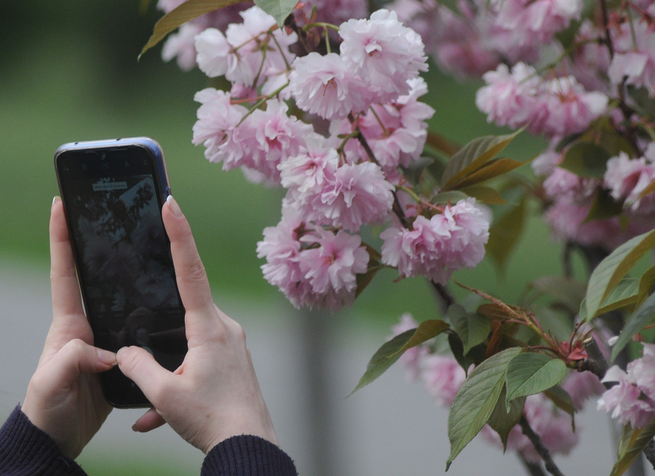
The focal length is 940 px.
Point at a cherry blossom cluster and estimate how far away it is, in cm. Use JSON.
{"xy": [332, 149], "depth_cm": 52.1}
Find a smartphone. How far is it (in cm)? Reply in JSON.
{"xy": [123, 253], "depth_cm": 56.4}
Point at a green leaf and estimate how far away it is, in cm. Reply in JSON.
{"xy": [477, 401], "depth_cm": 49.0}
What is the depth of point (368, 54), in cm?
49.5
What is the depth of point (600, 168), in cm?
65.0
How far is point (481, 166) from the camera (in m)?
0.570
